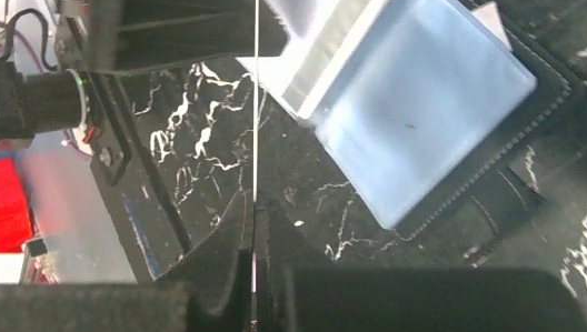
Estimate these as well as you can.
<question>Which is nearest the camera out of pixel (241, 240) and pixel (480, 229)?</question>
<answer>Looks like pixel (241, 240).</answer>
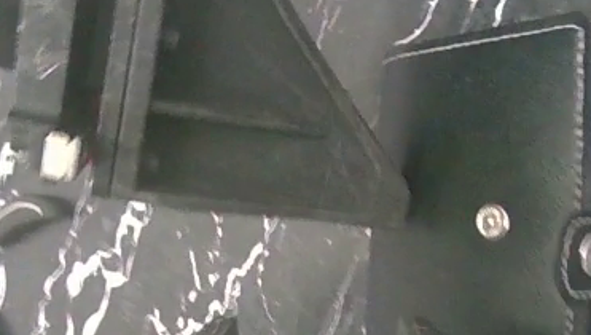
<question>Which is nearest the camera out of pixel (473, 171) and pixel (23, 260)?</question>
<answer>Looks like pixel (473, 171).</answer>
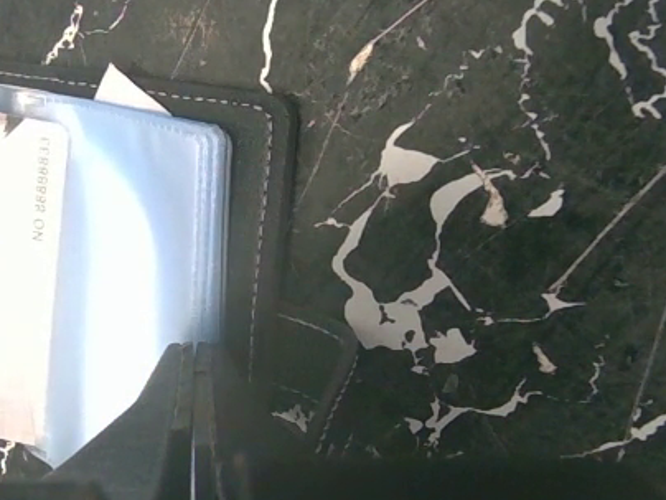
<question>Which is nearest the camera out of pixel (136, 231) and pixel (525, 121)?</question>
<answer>Looks like pixel (525, 121).</answer>
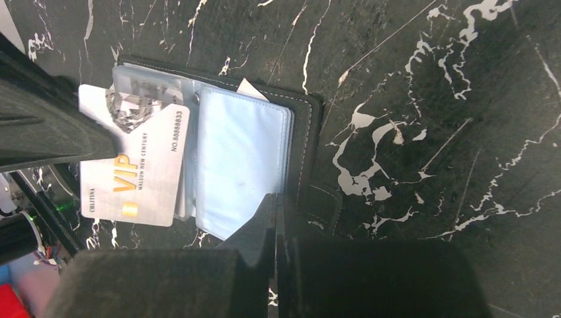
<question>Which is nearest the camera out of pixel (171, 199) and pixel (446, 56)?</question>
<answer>Looks like pixel (446, 56).</answer>
